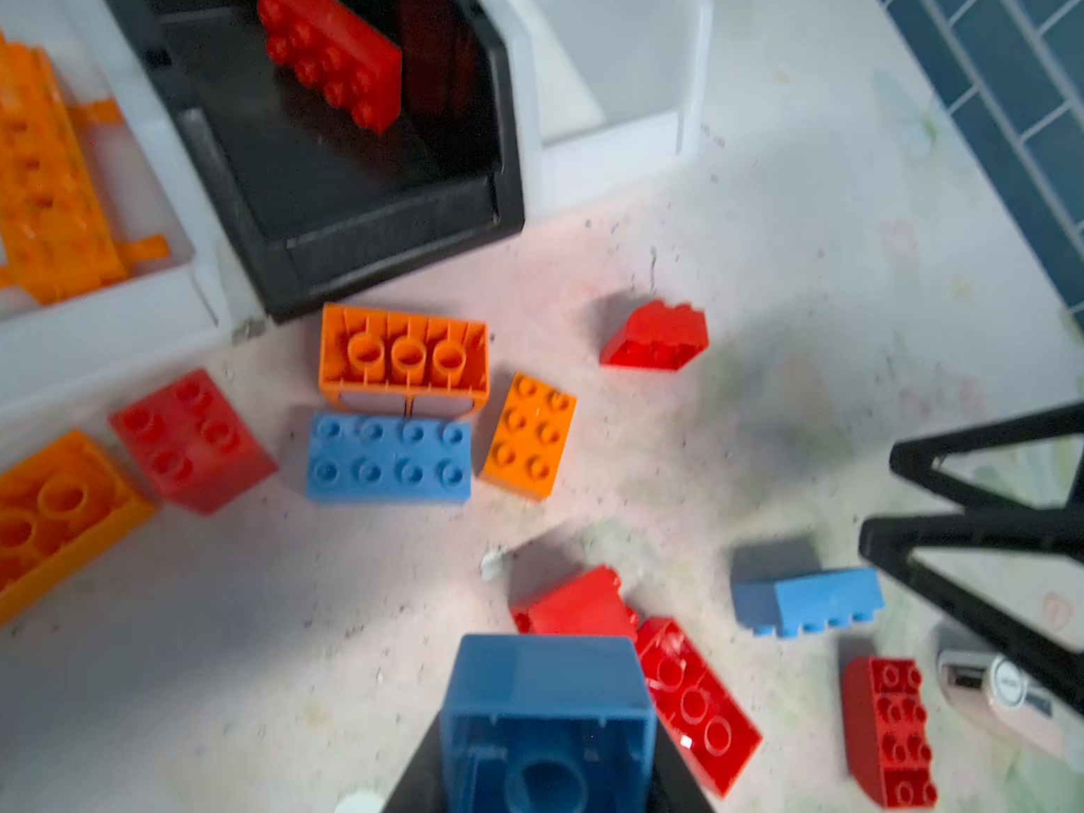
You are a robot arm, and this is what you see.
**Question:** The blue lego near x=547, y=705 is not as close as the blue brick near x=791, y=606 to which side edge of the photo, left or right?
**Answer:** right

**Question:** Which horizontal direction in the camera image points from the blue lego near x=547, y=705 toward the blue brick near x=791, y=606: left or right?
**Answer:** right

